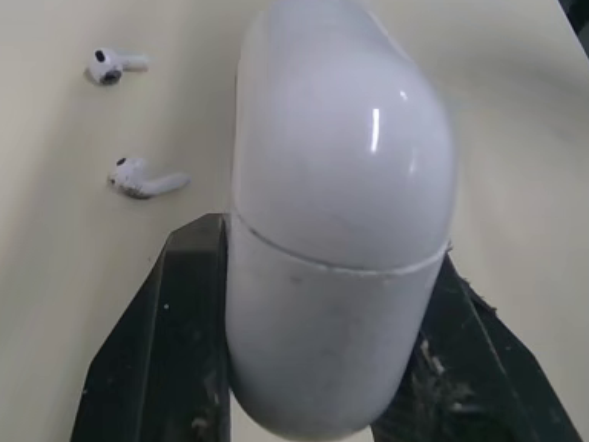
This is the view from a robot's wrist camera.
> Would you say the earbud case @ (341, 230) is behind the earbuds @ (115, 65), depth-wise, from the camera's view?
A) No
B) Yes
A)
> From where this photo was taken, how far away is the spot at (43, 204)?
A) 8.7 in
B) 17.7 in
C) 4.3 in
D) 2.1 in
A)
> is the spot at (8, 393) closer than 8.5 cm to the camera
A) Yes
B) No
B)
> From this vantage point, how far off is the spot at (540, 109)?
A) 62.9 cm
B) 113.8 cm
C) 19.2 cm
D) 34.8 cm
D)
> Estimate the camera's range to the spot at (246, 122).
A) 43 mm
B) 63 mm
B)
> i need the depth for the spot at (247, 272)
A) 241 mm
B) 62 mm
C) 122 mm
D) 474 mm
B)
